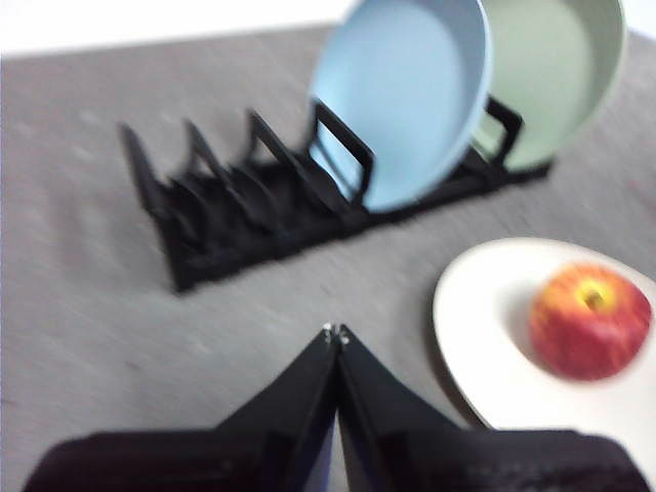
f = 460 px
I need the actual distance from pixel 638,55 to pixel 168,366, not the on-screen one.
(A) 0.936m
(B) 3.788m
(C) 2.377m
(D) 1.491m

A

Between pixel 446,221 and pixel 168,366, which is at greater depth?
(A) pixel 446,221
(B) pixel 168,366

A

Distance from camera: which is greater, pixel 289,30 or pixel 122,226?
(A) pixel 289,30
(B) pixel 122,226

A

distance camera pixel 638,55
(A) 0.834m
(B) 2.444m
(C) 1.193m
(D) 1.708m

A

